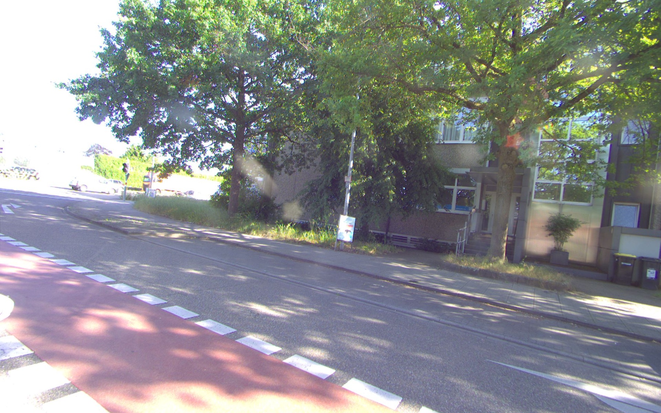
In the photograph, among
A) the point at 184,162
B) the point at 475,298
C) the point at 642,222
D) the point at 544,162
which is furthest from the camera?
the point at 184,162

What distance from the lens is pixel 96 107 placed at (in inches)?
538

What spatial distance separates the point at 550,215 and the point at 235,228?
13633 mm

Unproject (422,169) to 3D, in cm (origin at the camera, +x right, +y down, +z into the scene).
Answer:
(390, -189, 1461)

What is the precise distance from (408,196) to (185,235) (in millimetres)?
9248

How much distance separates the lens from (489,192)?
1853 cm

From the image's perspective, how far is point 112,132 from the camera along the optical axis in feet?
47.4

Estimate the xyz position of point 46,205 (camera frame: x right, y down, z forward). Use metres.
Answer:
(-15.19, -0.51, 18.10)

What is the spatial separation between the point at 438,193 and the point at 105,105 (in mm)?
13843

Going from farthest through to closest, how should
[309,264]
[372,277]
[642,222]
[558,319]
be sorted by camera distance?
[642,222]
[309,264]
[372,277]
[558,319]

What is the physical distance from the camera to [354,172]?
13.6 m

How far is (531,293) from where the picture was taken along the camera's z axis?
8.44 meters

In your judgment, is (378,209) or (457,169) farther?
(457,169)

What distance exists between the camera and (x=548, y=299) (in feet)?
26.0

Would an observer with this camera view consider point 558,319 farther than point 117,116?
No

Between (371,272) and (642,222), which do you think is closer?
(371,272)

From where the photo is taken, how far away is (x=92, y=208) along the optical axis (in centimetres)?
1792

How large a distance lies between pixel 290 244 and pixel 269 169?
449 inches

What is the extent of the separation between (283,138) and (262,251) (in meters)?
11.5

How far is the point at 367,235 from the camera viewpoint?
16083mm

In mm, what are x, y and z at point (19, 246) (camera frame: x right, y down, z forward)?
(-6683, 642, 7252)

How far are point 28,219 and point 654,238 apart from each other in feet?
72.4

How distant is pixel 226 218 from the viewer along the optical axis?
52.9 feet
